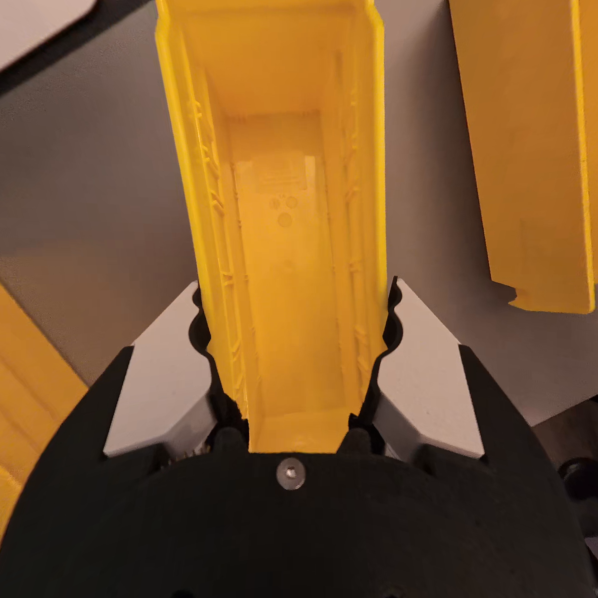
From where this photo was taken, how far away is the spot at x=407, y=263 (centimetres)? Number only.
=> 27
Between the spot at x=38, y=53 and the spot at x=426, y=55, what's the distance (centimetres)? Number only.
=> 33
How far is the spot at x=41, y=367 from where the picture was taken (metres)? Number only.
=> 0.24
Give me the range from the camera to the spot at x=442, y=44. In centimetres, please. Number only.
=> 22
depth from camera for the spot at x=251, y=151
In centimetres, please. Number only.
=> 20
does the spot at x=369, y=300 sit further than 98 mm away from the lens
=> yes
